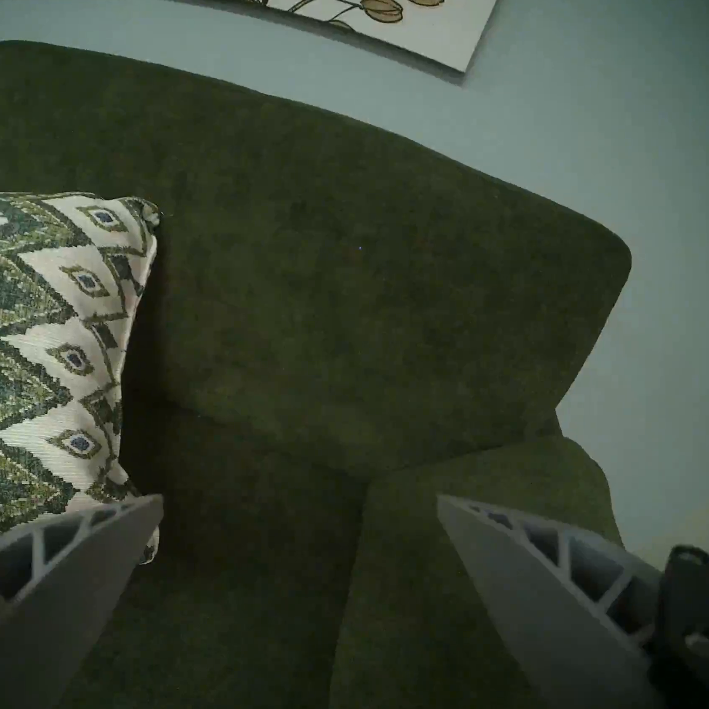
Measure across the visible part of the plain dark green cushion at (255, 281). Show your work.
True size ≈ 43.3 cm
Opposite edges: (201, 413), (326, 112)
Apparent size = √((326 − 201)² + (413 − 112)²) = 326 px
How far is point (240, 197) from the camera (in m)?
0.48
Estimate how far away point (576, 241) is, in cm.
45.7
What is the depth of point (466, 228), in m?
0.46
